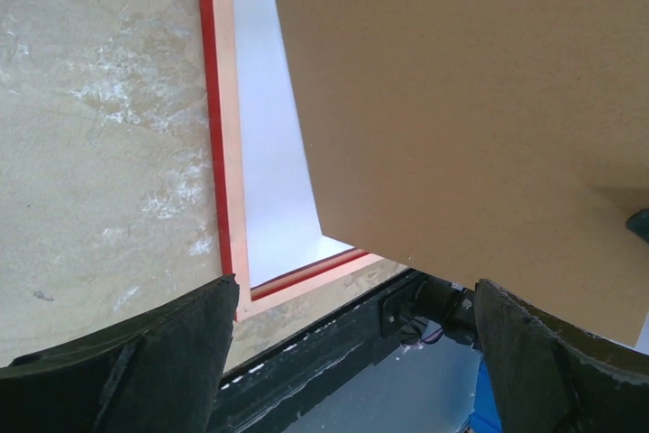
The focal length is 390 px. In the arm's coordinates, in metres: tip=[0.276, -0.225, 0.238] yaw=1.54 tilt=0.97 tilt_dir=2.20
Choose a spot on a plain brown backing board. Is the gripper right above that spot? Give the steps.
Plain brown backing board: pixel (507, 119)
Spot straight below the gripper: (139, 190)
Error right in the picture: about 0.145 m
Error up in the picture: about 0.056 m
Picture right, in the arm's axes = (cos(yaw), sin(yaw)) = (cos(1.54), sin(1.54)) = (0.031, 1.000)
Picture up, in the arm's axes = (-sin(yaw), cos(yaw)) = (-1.000, 0.031)
Move = error right * picture right + error up * picture up = 0.145 * (0.031, 1.000) + 0.056 * (-1.000, 0.031) = (-0.052, 0.147) m
Target = tip + move = (0.276, -0.225) + (-0.052, 0.147) = (0.224, -0.078) m
Length of the move = sqrt((-0.052)^2 + 0.147^2) = 0.156 m
Lined up (within 0.02 m)? 0.156 >= 0.02, so no
